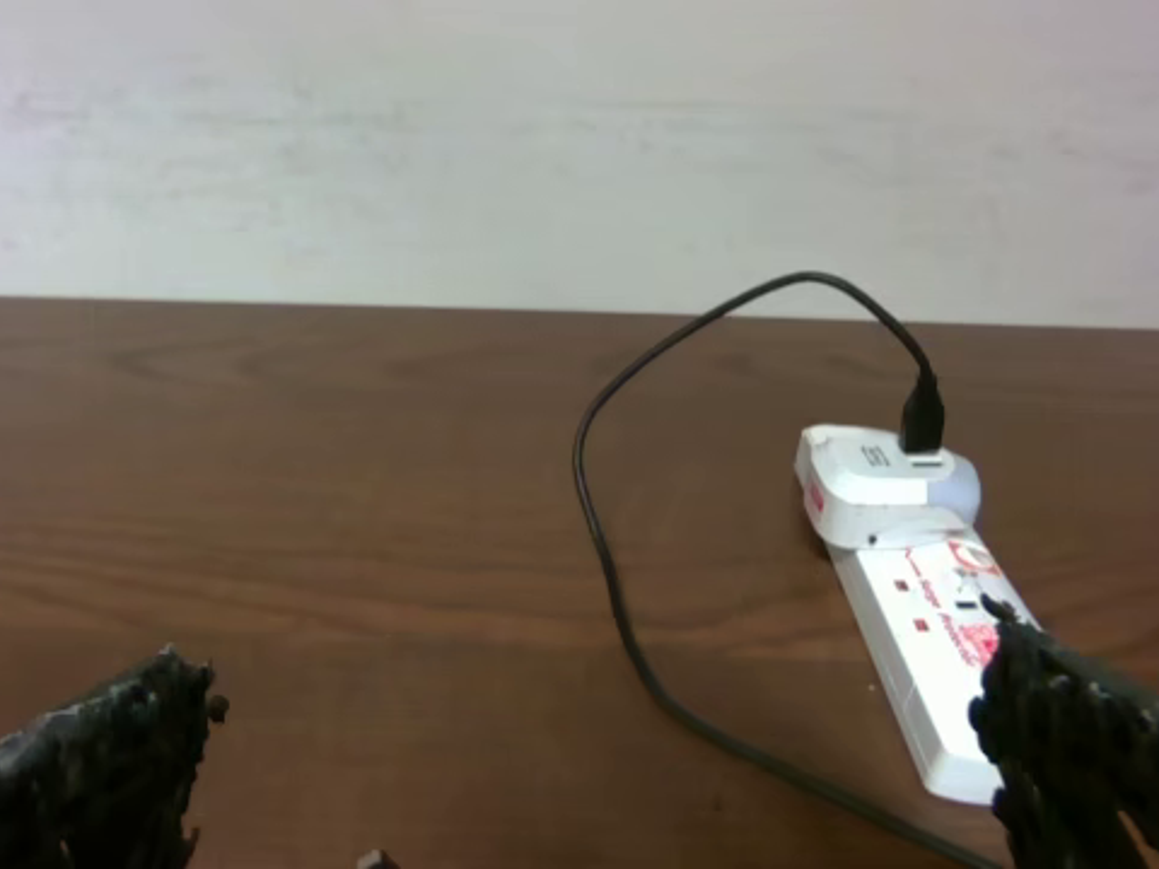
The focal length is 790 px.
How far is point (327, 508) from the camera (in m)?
0.394
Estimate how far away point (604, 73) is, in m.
0.514
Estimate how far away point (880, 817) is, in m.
0.256
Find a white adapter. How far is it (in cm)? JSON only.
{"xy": [892, 503], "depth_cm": 33.0}
